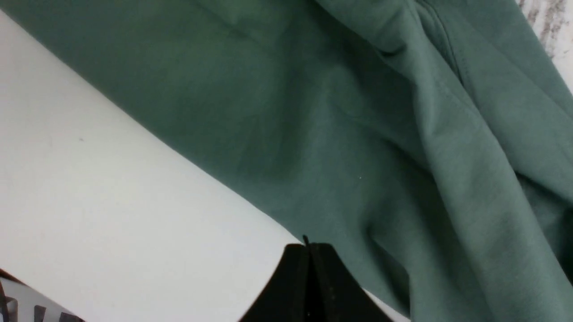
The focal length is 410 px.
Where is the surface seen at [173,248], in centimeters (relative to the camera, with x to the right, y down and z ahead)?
(-8.9, 5.9, 29.8)

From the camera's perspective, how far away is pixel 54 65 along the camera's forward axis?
0.979 ft

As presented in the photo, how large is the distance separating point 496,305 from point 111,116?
0.272 m

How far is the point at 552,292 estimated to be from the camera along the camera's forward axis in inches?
7.95

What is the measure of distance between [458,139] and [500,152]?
2.2 cm

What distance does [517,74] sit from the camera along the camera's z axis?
21.6cm

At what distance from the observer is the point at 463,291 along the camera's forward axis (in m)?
0.244

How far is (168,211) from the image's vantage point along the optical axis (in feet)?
0.964

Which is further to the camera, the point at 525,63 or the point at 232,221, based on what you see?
the point at 232,221

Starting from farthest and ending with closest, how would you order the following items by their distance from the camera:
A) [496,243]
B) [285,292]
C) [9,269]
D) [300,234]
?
1. [9,269]
2. [300,234]
3. [496,243]
4. [285,292]

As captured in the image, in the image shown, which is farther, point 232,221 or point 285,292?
point 232,221

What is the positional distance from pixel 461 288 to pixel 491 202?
0.067 m

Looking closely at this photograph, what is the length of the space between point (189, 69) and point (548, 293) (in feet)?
0.789

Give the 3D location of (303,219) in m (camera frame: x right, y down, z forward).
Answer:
(0.005, 0.033, 0.259)

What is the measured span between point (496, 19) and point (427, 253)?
135 millimetres

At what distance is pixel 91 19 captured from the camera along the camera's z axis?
0.279 m

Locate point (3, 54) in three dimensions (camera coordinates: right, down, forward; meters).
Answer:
(-0.223, -0.087, 0.310)

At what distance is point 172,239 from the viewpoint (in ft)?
0.974

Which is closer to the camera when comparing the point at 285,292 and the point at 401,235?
the point at 285,292

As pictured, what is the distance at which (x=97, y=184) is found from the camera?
0.307 meters

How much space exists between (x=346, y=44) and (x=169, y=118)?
12.5 cm

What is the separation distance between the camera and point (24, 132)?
31.7cm

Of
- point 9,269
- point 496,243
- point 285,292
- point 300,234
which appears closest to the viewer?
point 285,292
